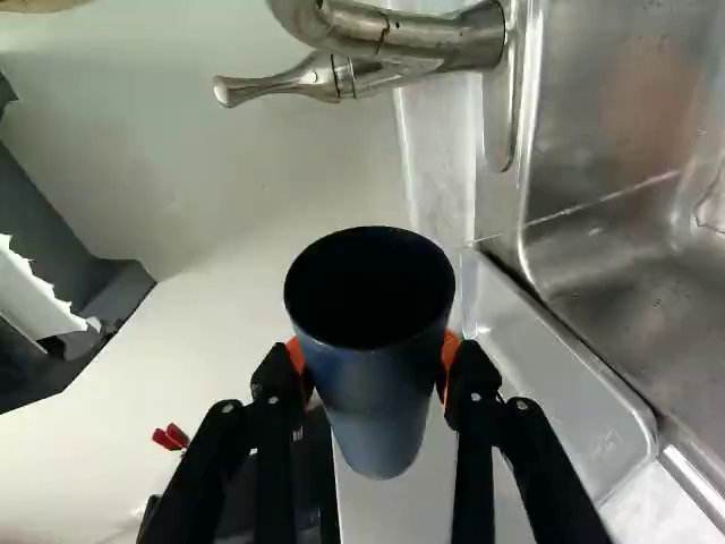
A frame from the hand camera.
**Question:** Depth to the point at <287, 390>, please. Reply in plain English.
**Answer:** The camera sees the point at <287, 390> at a depth of 124 mm.

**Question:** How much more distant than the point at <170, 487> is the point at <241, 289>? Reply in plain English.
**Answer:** The point at <241, 289> sits deeper in the scene than the point at <170, 487>, by 384 mm.

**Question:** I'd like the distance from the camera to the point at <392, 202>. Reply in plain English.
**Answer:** The point at <392, 202> has a depth from the camera of 443 mm.

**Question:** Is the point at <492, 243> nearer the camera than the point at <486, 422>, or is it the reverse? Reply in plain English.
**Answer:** Between the point at <492, 243> and the point at <486, 422>, the one that comes first in depth is the point at <486, 422>.

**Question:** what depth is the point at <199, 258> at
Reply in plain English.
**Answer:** The estimated depth of the point at <199, 258> from the camera is 429 mm.

